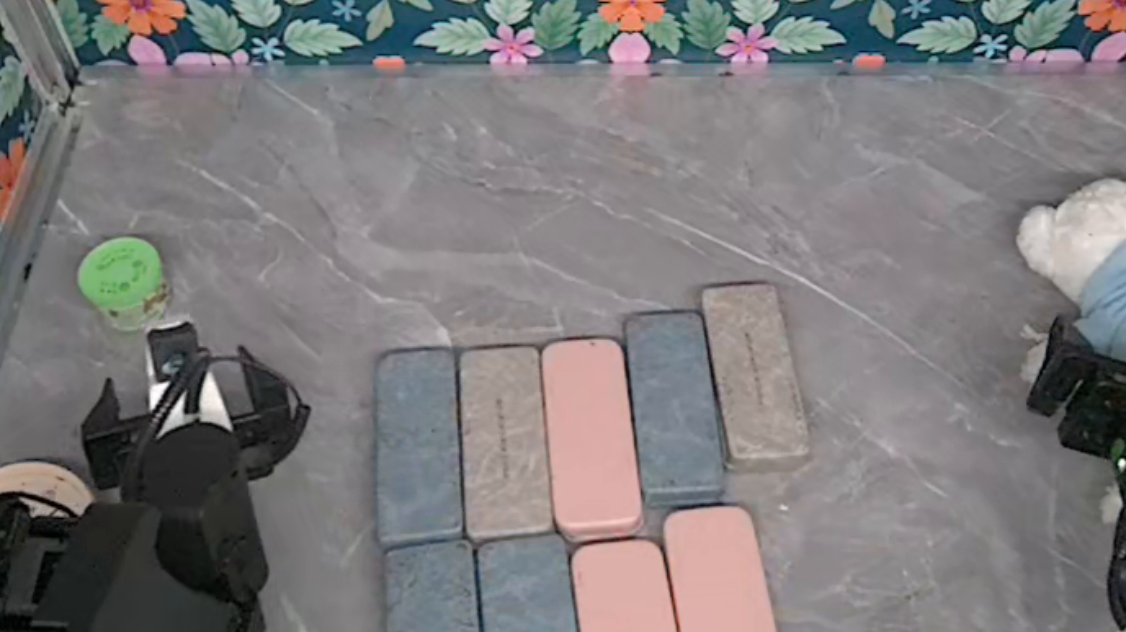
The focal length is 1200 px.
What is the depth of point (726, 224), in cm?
110.2
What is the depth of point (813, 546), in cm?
91.6
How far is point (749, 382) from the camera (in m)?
0.960
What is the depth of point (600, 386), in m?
0.971
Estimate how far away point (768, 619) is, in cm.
84.9
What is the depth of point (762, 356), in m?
0.978
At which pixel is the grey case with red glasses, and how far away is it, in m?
(417, 446), 0.929 m
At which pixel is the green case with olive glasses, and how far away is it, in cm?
(672, 404), 94.8 cm
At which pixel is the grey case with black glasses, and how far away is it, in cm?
(502, 387), 96.0 cm
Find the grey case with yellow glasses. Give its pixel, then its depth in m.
(528, 591), 0.858 m
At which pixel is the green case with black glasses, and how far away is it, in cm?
(757, 396), 95.9 cm
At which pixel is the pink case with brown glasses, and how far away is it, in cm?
(589, 405), 95.3 cm
